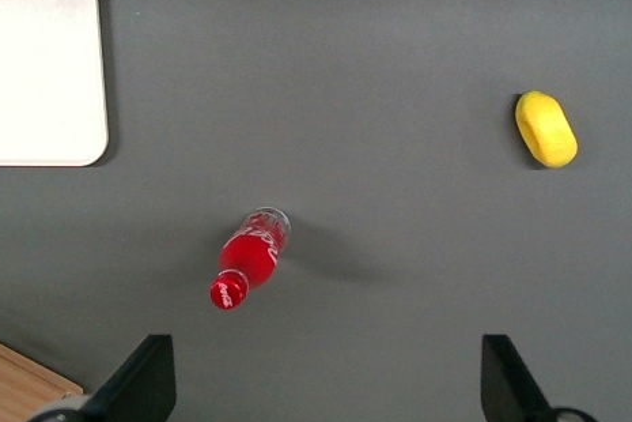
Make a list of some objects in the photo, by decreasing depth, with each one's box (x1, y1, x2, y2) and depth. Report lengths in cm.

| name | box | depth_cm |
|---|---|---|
| yellow toy | [515, 91, 578, 167] | 53.4 |
| red soda bottle | [211, 208, 291, 310] | 46.8 |

